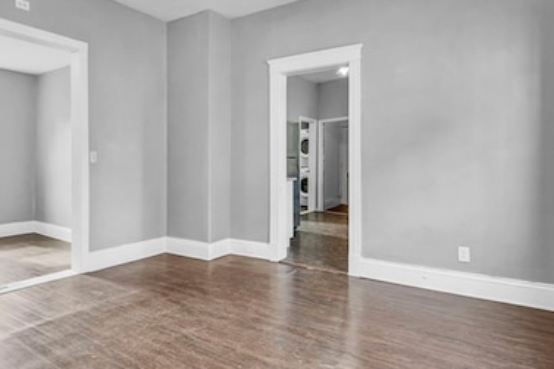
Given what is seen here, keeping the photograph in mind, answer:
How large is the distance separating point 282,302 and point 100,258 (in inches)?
81.9

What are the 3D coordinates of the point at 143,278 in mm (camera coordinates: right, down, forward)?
(-1353, 941, 3615)

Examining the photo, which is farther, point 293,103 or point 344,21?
point 293,103

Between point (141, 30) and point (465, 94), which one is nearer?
point (465, 94)

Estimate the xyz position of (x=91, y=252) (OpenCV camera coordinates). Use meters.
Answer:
(-1.98, 0.72, 3.77)

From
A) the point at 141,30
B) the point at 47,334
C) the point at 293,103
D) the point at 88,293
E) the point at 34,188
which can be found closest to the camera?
the point at 47,334

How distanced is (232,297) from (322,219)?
16.2 feet

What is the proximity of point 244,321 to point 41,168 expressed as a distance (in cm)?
509

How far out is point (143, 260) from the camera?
4.28m

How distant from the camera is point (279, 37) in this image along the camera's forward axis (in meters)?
4.45

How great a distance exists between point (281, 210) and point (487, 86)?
7.47 feet

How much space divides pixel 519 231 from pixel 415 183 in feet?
2.80

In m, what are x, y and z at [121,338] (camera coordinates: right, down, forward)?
(-1.02, 1.00, 2.32)

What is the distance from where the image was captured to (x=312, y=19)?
4.24m

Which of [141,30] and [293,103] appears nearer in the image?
[141,30]

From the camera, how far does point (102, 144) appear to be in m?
3.93

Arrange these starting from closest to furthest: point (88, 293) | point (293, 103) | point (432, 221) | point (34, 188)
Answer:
point (88, 293), point (432, 221), point (34, 188), point (293, 103)

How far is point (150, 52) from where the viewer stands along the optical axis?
4.50 metres

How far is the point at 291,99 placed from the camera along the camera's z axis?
7712 millimetres

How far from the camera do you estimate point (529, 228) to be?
336 cm

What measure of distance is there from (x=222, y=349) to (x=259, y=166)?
2.66m

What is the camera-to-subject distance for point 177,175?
15.4ft

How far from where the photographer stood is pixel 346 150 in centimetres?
1099
